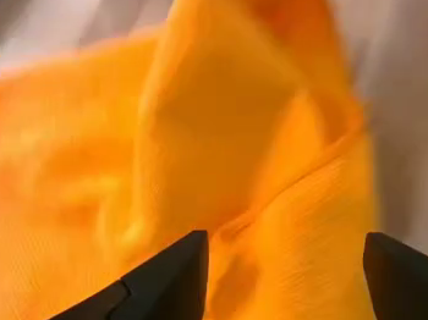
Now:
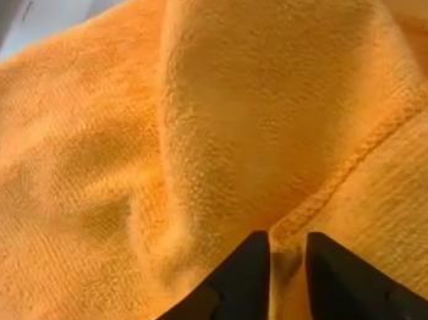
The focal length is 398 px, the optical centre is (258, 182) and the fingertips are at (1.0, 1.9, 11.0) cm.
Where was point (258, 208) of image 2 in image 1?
[203, 217]
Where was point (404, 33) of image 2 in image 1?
[319, 109]
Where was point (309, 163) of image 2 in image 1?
[243, 189]
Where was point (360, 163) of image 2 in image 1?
[277, 196]
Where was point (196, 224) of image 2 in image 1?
[153, 224]
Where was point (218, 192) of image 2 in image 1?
[173, 204]
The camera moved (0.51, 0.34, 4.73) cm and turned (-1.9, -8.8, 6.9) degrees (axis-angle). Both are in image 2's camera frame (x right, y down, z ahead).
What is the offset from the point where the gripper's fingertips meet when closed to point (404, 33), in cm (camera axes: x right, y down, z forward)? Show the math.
Same point in image 1: (319, 109)
Lens distortion: small
Corrected for the turn = (319, 109) rotated by (1.9, 8.8, -6.9) degrees = (374, 82)
Disparity in y = 82 - 33 = 49 px
Pixels from centre = 82 - 182 = -100 px
Depth = (focal length * move down - pixels from centre * move ahead) / disparity = (398 * 0.34 - (-100) * 4.73) / 49 = (135.32 - (-473)) / 49 = 608.32 / 49 = 12.4 cm
Right of the camera = (x - centre x) * depth / focal length = (404 - 258) * 12.4 / 398 = 4.5 cm
Down from the camera = (y - centre y) * depth / focal length = (33 - 182) * 12.4 / 398 = -4.6 cm
Offset = (right, down, depth) - fingertips = (4.5, -4.6, 12.4) - (1.0, 1.9, 11.0) = (3.5, -6.5, 1.4) cm
If I closed now, would that point be between the fingertips? no
